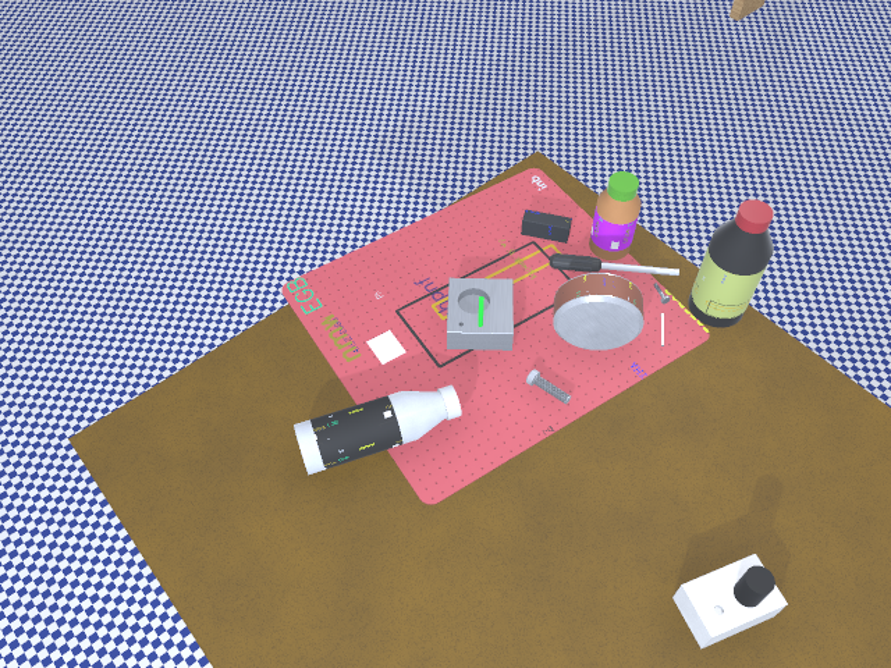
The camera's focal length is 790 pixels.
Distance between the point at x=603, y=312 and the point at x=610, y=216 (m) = 0.13
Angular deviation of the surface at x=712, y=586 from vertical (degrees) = 90
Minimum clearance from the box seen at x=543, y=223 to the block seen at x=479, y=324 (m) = 0.09
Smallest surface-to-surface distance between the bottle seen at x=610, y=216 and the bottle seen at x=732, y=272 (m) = 0.08
